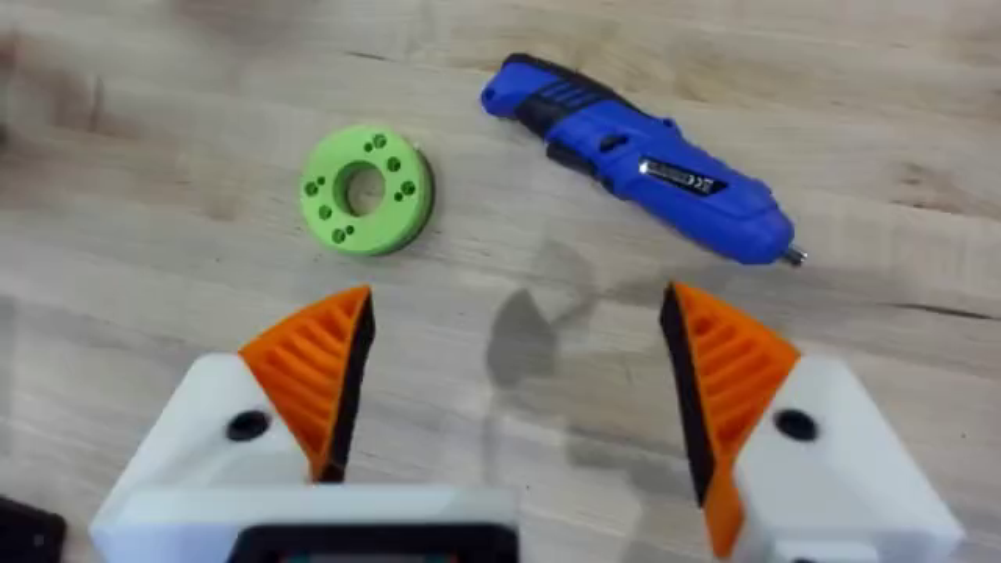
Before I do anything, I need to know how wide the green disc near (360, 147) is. approximately 92 mm
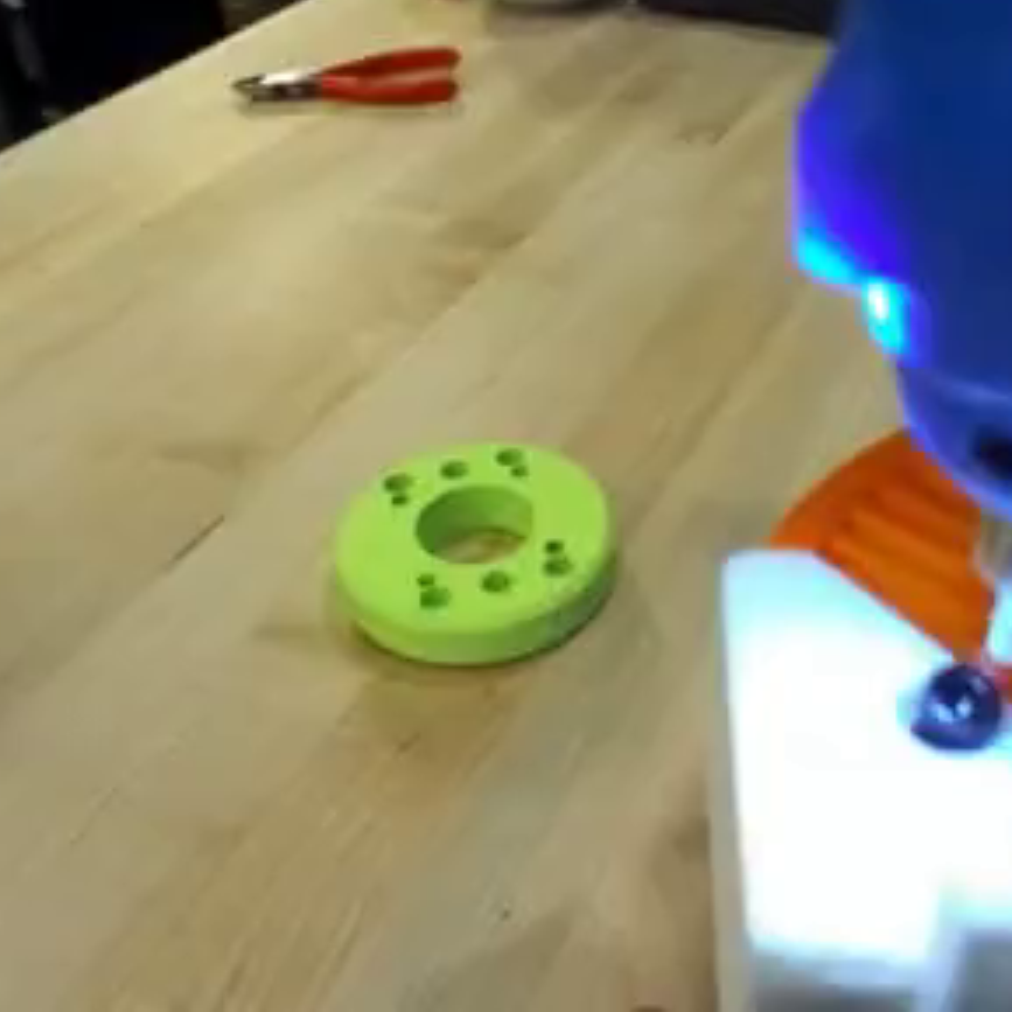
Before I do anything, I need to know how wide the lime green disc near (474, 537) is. approximately 85 mm
